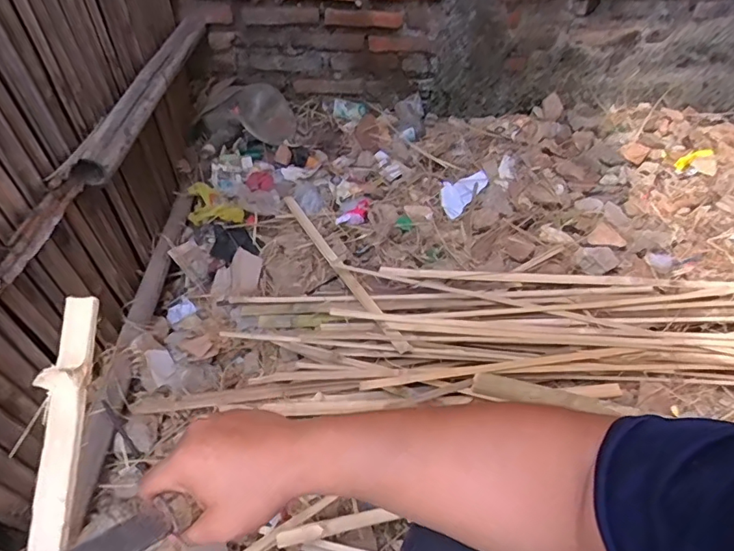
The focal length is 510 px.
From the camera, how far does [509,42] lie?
1.40 metres

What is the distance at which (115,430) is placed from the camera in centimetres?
80.3

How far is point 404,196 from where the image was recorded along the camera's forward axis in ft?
4.20

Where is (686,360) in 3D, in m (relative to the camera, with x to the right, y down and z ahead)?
(0.592, 0.159, 0.932)

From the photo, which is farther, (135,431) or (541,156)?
(541,156)

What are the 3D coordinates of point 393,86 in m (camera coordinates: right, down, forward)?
(0.077, -0.546, 1.477)

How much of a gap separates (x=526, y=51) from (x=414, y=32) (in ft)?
1.07

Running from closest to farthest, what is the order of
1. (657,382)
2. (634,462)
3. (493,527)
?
(634,462), (493,527), (657,382)

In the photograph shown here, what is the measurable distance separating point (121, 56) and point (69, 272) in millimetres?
496

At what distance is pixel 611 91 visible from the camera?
4.665 feet

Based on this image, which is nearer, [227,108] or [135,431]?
[135,431]

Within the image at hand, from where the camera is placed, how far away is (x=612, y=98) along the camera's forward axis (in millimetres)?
1462

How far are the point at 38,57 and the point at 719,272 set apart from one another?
55.15 inches

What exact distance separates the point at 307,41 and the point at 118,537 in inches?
54.05

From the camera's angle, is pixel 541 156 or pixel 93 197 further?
pixel 541 156

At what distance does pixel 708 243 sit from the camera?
1190 millimetres

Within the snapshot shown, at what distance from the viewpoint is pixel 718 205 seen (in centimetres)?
124.3

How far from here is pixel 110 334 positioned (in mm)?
912

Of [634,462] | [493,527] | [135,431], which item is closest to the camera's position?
[634,462]

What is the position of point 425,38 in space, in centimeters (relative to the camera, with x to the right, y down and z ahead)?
(15.8, -64.1, 138.6)

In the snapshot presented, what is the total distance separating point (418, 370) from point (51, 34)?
31.91 inches

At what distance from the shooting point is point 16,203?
2.375 feet

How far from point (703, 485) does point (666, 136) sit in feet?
4.99
